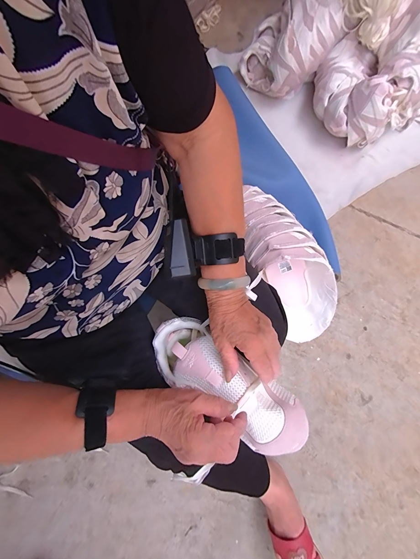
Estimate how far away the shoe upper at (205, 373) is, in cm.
36.5
